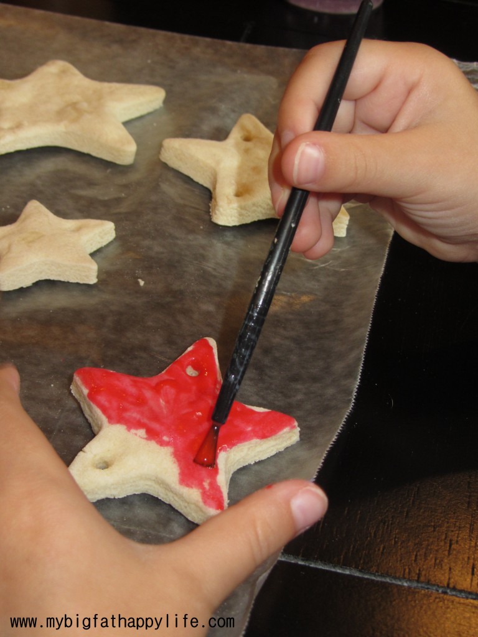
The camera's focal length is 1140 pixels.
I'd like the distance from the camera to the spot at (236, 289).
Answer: Around 14.7 in.
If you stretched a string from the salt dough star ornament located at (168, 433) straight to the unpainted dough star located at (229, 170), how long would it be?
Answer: Around 5.2 in.
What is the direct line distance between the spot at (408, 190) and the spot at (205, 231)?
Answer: 3.7 in or so.
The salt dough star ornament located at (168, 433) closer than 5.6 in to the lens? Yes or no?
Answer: No
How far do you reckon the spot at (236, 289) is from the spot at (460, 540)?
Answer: Roughly 4.6 in in a straight line.
